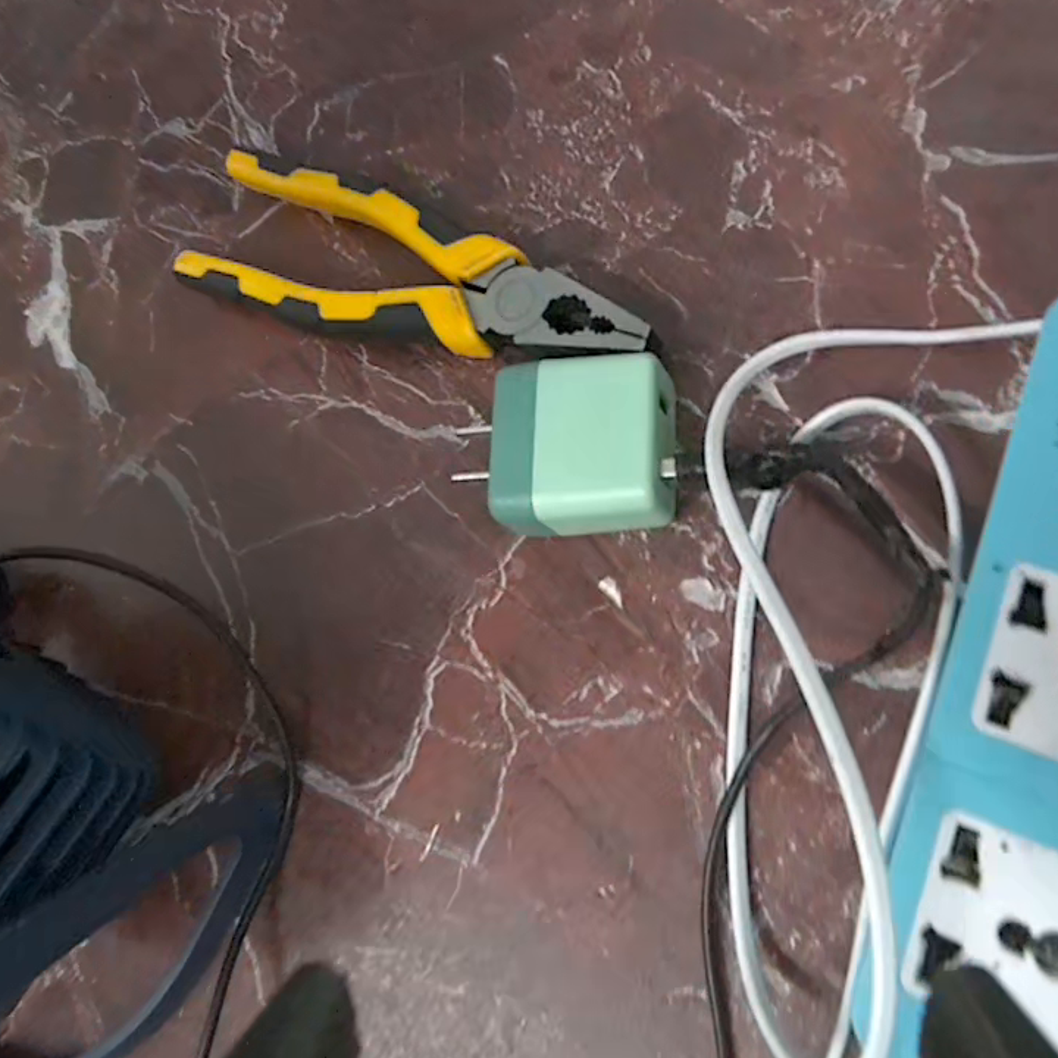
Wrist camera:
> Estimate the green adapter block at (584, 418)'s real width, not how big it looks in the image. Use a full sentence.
A gripper closing on the green adapter block at (584, 418) needs an opening of about 50 millimeters.
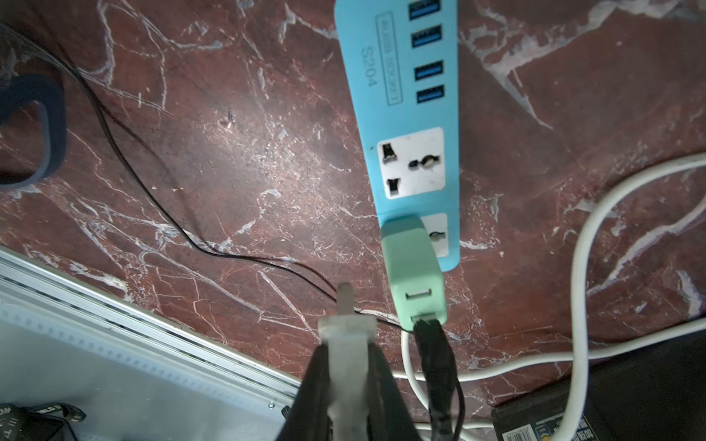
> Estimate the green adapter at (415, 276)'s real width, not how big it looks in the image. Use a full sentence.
A gripper closing on the green adapter at (415, 276) needs an opening of about 25 millimeters.
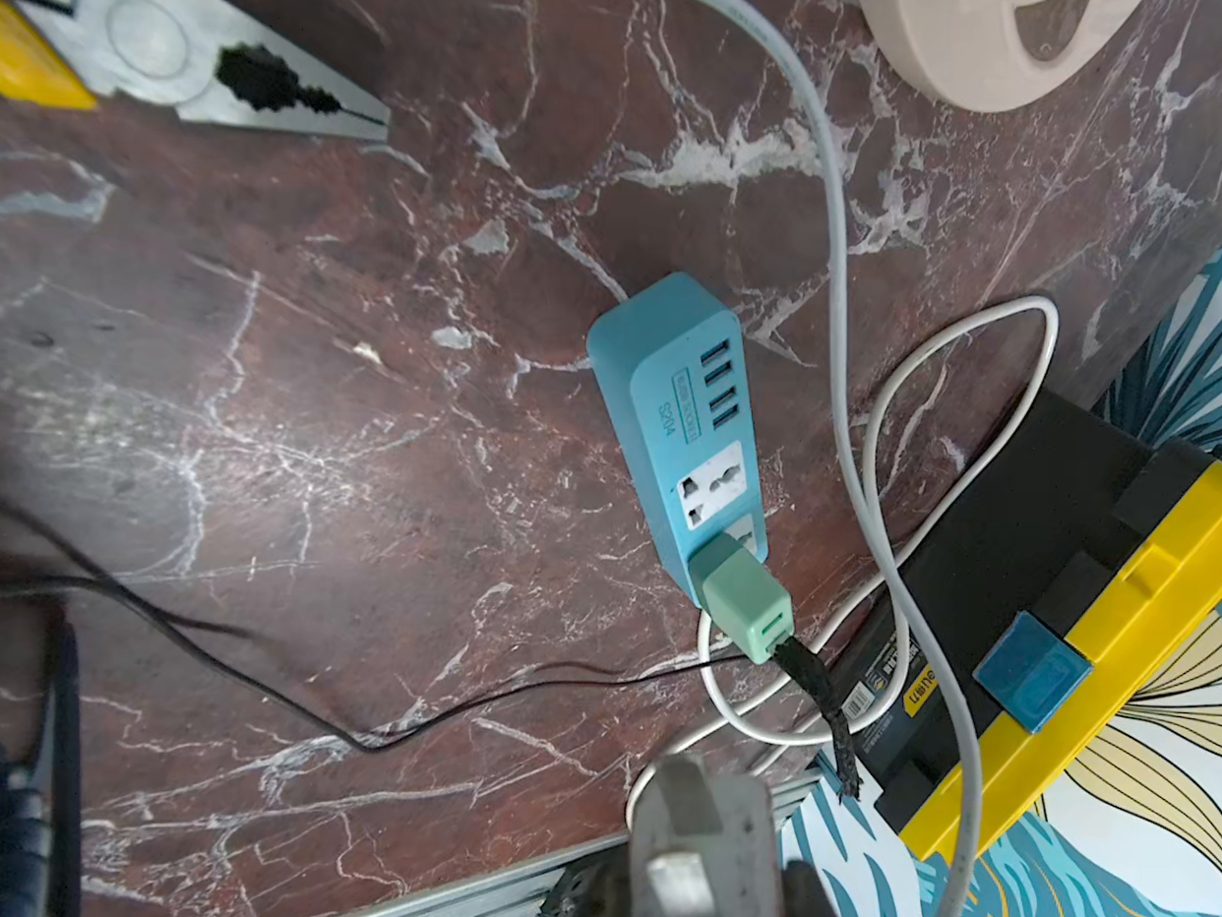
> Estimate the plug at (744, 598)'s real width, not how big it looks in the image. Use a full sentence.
A gripper closing on the plug at (744, 598) needs an opening of about 32 millimeters.
